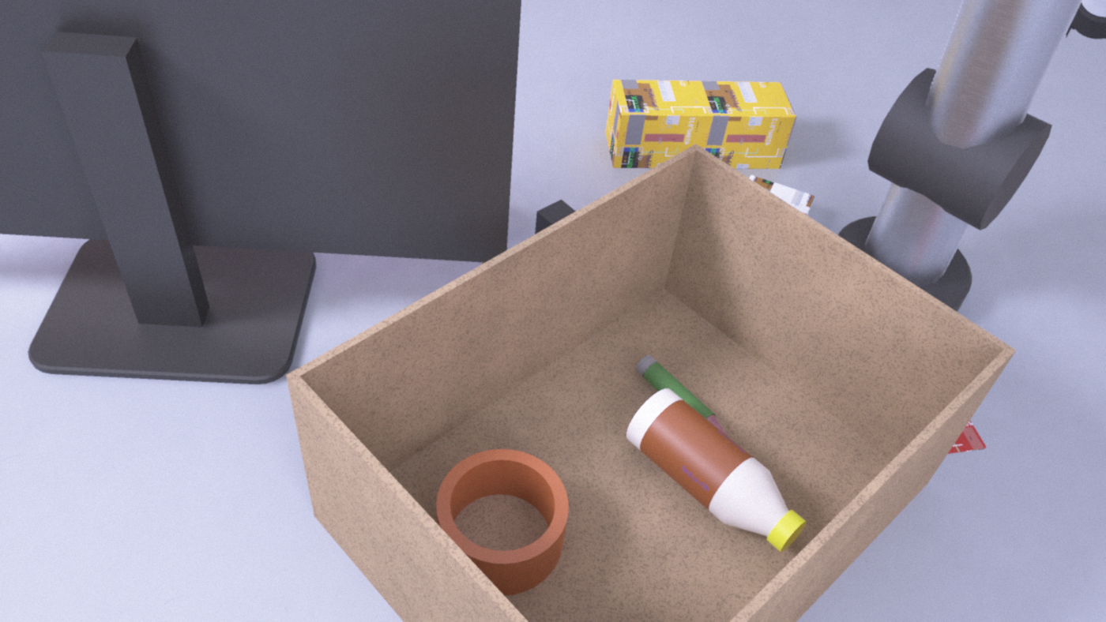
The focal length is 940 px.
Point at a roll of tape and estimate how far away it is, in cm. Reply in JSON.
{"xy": [521, 485], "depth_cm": 72.7}
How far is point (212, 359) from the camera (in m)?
0.803
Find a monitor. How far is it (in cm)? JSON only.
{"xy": [243, 163], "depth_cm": 73.0}
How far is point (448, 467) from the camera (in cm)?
75.6
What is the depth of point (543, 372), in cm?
83.2
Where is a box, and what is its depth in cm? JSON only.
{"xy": [700, 118], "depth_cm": 100.6}
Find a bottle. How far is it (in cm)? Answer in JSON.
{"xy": [712, 468], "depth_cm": 71.5}
